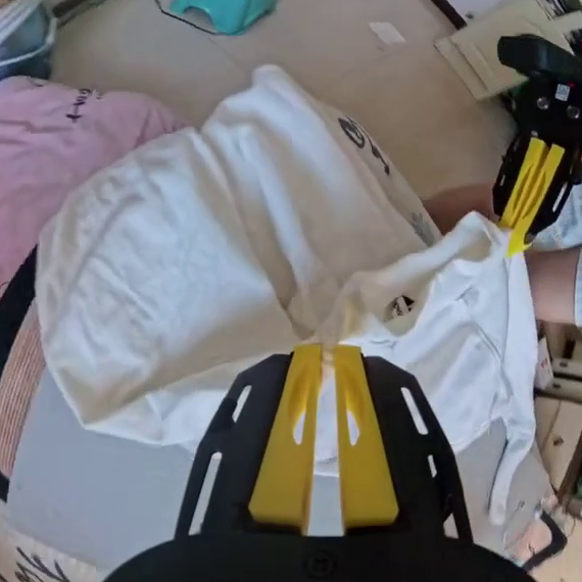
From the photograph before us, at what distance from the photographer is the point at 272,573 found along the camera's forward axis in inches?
1.44

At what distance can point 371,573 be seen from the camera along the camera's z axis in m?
0.034

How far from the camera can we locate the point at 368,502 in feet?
0.177

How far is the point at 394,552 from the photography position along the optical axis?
0.122ft

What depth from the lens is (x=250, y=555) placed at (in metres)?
0.040

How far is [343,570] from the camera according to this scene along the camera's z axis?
3.6 centimetres

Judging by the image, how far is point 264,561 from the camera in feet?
0.128

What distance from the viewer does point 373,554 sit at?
1.48 inches

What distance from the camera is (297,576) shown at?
1.40 inches
